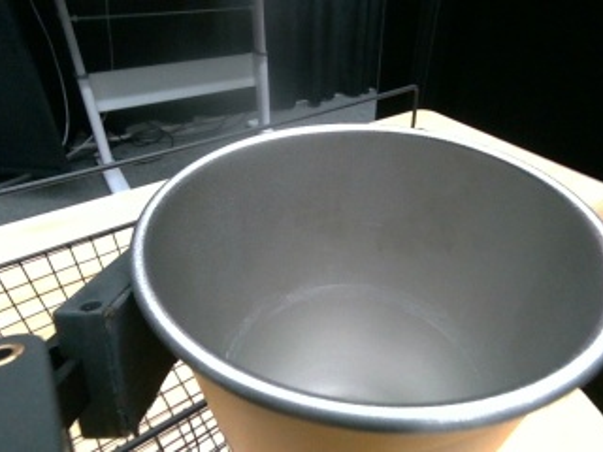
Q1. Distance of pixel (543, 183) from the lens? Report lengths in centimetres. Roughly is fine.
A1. approx. 7 cm

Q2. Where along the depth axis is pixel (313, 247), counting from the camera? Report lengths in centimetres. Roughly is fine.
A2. approx. 11 cm

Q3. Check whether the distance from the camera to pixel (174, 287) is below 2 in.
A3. no

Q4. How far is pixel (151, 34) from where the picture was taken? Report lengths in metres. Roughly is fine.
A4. approx. 1.80 m

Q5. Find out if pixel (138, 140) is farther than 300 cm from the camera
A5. no

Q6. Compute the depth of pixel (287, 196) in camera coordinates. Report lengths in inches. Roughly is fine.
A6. approx. 4 in

